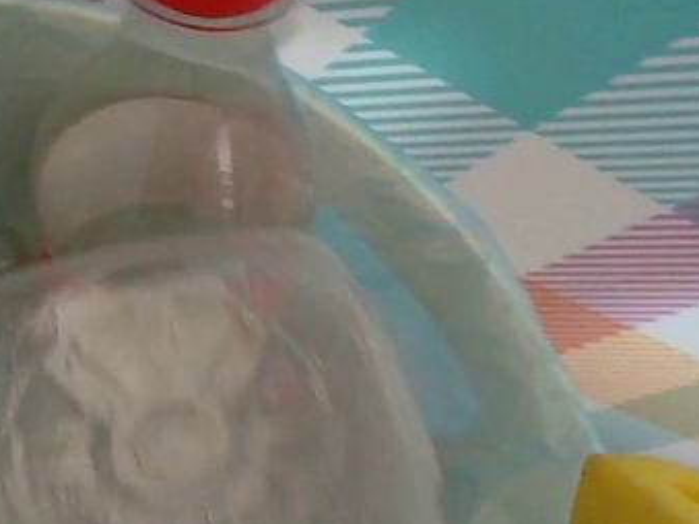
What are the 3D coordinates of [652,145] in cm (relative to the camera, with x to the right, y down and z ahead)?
(12.3, -4.9, 34.8)

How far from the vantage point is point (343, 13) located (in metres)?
0.29

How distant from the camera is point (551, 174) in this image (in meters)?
0.37

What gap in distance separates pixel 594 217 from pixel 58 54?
11.41 inches

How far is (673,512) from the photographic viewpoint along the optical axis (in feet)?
0.27

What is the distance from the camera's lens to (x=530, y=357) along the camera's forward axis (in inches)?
9.32

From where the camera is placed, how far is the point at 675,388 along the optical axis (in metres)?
0.57

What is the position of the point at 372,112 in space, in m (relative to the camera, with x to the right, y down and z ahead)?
(0.009, -0.063, 0.339)

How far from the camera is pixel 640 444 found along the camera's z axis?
661 millimetres

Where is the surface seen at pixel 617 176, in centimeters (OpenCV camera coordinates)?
(11.5, -3.8, 36.8)

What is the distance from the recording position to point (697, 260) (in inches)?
16.75

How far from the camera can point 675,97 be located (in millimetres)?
322

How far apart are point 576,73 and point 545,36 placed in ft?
0.08

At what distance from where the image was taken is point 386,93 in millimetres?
327
